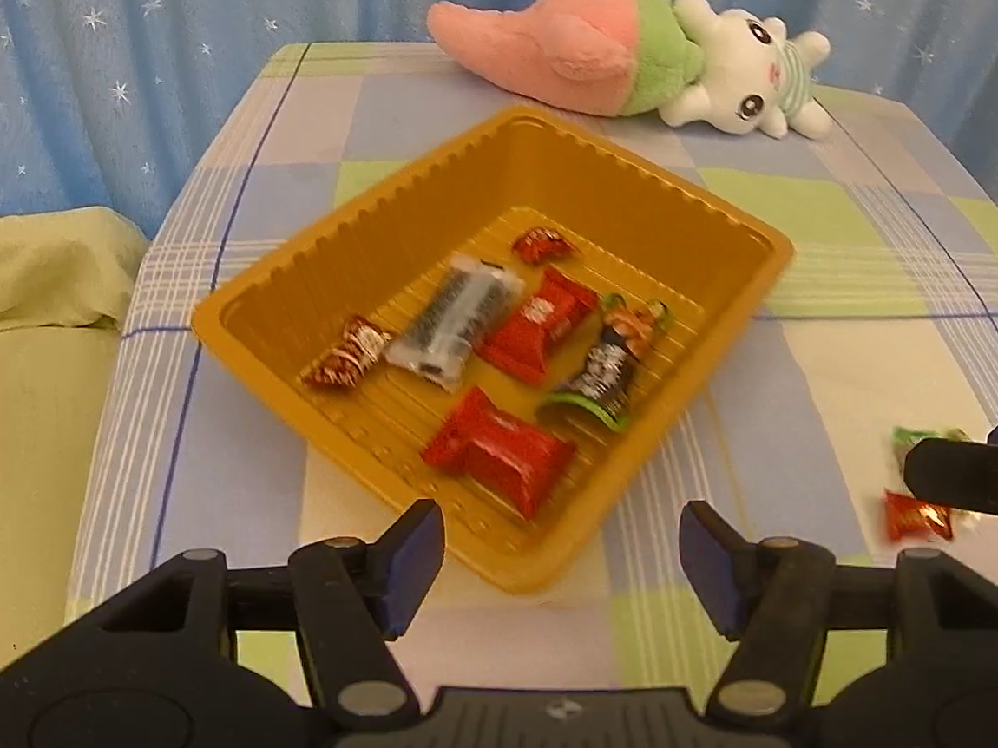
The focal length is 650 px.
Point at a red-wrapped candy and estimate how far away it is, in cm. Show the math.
Location: (515, 458)
Edges: (445, 421), (552, 486)
Size in the image = √((552 - 445)² + (486 - 421)²) = 125 px
Physical size ≈ 6.0 cm
Depth = focal length × physical size / size in the image = 650 × 6.0 / 125 = 31.2 cm
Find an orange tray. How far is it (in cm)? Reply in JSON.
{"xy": [649, 235], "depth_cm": 41.1}
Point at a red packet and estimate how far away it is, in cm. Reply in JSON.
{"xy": [909, 517], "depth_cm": 31.4}
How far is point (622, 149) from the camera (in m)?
0.404
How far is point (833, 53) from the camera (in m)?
0.742
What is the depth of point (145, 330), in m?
0.342
